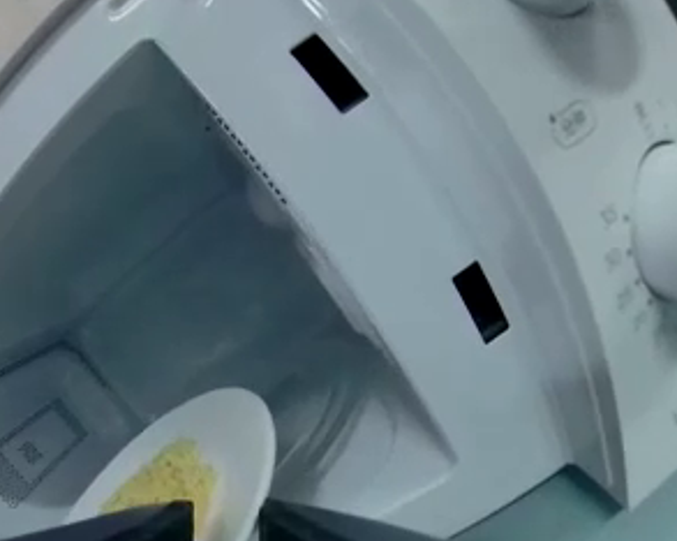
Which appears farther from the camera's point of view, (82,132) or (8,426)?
(8,426)

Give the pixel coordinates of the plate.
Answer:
(229, 447)

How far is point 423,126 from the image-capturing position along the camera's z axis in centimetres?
9.9

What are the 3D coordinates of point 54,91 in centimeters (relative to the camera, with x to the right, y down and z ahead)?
(-8.5, -6.3, 8.3)

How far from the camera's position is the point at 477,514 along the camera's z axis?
12.5 cm

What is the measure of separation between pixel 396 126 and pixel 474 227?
0.036m

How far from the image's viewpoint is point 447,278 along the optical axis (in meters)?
0.109

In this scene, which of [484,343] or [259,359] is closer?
[484,343]

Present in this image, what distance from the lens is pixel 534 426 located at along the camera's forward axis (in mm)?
120

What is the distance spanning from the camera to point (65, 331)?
0.307 meters

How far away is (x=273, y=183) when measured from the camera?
0.326ft

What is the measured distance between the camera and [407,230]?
105 mm

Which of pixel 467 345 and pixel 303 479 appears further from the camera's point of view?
pixel 303 479

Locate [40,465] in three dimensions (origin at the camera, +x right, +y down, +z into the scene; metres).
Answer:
(-0.266, 0.180, 0.210)

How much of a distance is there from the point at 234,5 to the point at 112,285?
34.1 cm

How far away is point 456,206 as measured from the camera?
4.12 inches

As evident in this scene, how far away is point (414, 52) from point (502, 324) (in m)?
0.082

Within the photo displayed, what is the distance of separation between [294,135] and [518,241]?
69 millimetres
